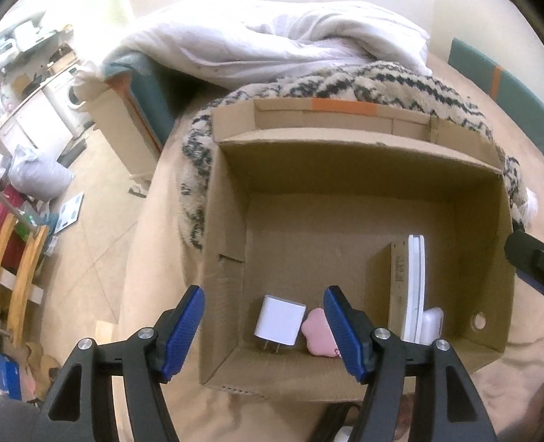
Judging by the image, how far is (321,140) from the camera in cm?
15.3

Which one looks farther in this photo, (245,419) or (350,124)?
(350,124)

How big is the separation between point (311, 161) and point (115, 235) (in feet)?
3.479

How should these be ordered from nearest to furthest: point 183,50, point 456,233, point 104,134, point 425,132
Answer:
point 456,233 → point 425,132 → point 183,50 → point 104,134

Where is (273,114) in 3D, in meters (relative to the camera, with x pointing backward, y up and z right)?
(-0.306, 0.158, 0.003)

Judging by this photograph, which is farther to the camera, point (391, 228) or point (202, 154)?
point (202, 154)

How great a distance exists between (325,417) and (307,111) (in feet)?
1.271

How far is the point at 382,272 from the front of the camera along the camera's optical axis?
22.1 centimetres

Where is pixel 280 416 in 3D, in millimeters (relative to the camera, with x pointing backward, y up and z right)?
(-164, -199, 11)

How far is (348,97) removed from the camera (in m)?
0.310

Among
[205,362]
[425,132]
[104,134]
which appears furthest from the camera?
[104,134]

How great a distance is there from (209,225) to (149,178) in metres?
0.921

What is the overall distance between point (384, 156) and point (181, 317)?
0.176m

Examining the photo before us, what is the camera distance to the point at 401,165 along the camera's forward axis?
0.167 m

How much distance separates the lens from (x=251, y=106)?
0.289m

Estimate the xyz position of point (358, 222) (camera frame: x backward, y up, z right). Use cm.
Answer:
(-23.8, -0.1, 9.7)

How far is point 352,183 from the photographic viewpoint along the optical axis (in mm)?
216

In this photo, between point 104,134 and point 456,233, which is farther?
point 104,134

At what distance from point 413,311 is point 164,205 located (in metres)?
0.364

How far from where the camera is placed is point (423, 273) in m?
0.176

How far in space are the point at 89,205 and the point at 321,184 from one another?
1.404 m

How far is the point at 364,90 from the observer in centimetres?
31.0

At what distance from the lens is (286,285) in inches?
9.02
